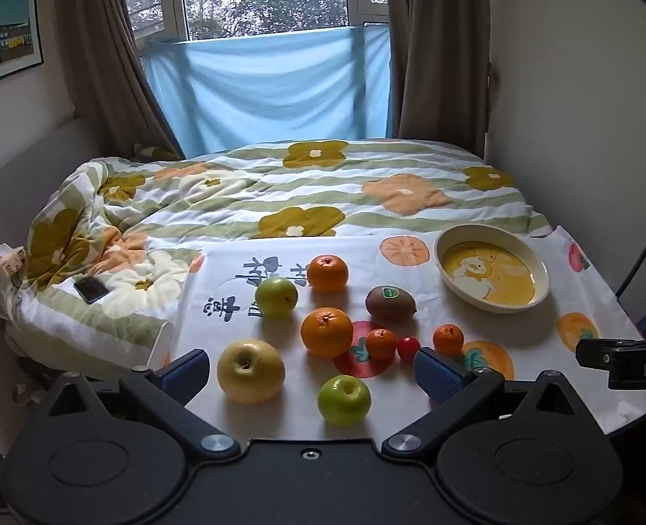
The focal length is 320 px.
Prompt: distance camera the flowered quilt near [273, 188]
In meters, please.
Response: 1.114m

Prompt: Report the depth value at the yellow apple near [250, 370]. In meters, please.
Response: 0.292m

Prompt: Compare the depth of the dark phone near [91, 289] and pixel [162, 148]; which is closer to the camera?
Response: the dark phone near [91, 289]

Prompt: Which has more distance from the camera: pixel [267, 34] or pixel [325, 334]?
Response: pixel [267, 34]

